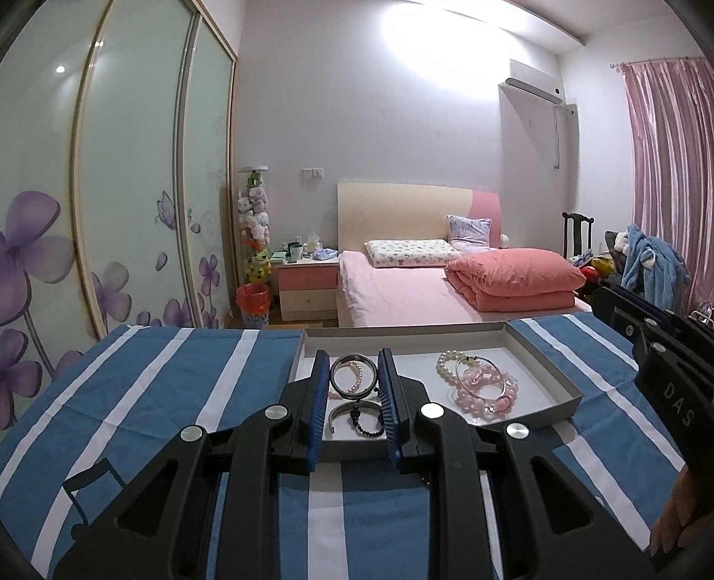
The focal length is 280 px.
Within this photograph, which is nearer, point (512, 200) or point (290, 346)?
point (290, 346)

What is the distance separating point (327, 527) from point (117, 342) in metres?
0.472

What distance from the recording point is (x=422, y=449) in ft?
0.216

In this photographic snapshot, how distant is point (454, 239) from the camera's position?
7.264ft

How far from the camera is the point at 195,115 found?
1.256 metres

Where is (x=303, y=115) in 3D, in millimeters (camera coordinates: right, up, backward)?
(-426, 1406, -1933)

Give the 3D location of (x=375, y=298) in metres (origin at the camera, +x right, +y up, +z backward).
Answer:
(0.090, -0.043, -1.405)

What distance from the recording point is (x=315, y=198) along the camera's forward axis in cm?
216.3

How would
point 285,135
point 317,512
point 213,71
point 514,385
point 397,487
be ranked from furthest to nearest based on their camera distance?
point 285,135 > point 213,71 > point 514,385 > point 397,487 > point 317,512

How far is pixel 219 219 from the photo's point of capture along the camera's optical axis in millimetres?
1852

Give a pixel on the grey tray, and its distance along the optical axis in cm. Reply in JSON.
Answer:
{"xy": [541, 359], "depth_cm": 31.6}

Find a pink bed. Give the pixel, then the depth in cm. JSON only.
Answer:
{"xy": [401, 287], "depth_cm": 154.2}

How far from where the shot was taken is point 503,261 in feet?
4.175

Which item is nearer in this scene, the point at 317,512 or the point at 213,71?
the point at 317,512

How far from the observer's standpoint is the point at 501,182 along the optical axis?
2280mm

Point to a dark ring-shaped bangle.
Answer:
[354,377]

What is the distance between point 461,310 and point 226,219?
1.813 m

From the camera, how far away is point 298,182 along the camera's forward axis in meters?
2.108

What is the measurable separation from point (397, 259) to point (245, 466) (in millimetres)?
1867

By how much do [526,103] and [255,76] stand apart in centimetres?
262.8

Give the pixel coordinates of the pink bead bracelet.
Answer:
[485,392]
